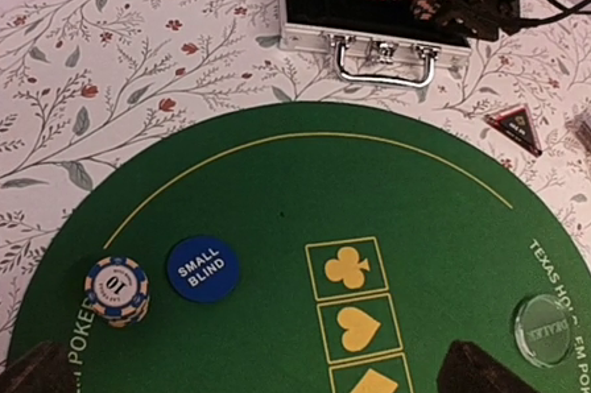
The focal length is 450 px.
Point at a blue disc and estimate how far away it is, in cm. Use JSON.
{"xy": [202, 267], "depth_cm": 29.8}
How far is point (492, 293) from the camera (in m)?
0.307
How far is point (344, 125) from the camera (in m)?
0.388
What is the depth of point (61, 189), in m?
0.325
